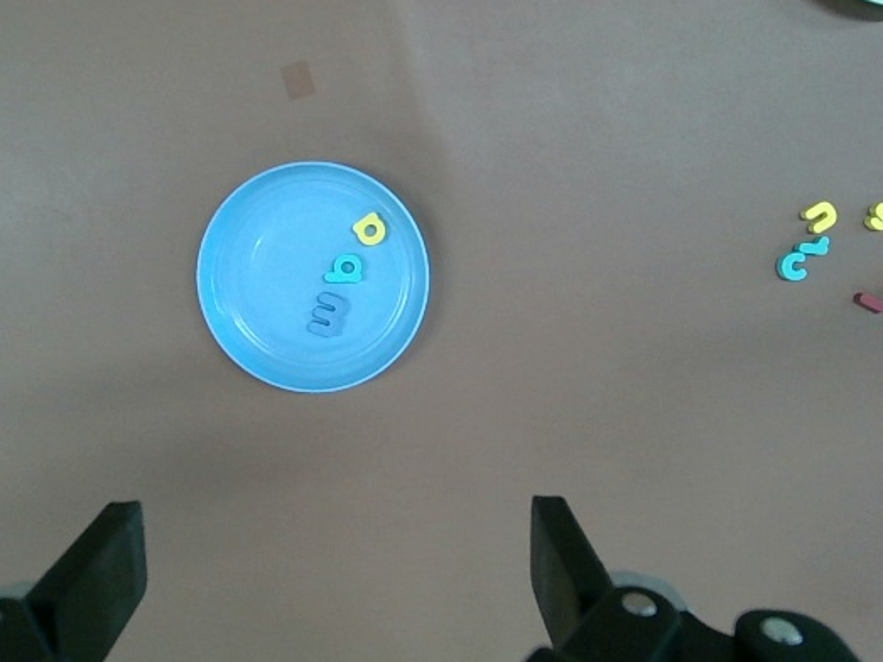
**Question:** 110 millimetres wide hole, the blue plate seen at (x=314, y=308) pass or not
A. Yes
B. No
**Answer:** B

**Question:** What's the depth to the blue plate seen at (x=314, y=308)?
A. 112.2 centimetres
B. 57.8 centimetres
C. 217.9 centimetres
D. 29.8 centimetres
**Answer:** B

